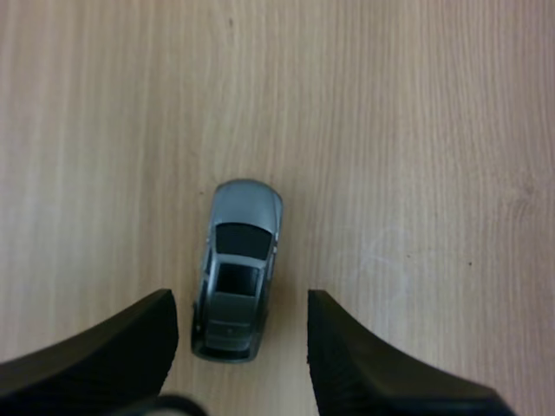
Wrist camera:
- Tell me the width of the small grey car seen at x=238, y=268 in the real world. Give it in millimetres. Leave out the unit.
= 25
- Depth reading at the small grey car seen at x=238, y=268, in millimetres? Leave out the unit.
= 118
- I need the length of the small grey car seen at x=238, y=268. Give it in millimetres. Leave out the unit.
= 67
